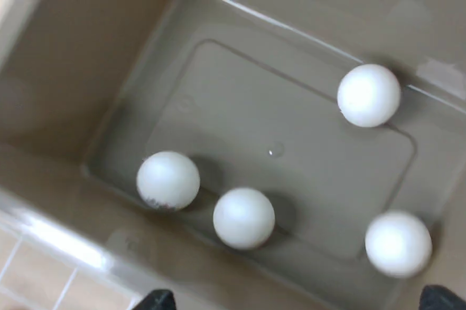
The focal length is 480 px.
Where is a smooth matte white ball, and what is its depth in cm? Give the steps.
Pixel: (244, 216)
Endpoints: (213, 218), (275, 218)
Apparent span = 275 - 213 = 62 px
Physical span ≈ 3.8 cm
Depth = focal length · physical span / apparent span = 480 · 3.8 / 62 = 29.4 cm
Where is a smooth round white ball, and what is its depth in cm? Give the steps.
Pixel: (368, 93)
Endpoints: (340, 110), (398, 81)
Apparent span = √((398 - 340)² + (110 - 81)²) = 65 px
Physical span ≈ 3.9 cm
Depth = focal length · physical span / apparent span = 480 · 3.9 / 65 = 28.8 cm
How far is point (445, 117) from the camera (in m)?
0.328
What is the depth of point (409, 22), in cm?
29.2
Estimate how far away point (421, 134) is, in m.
0.328
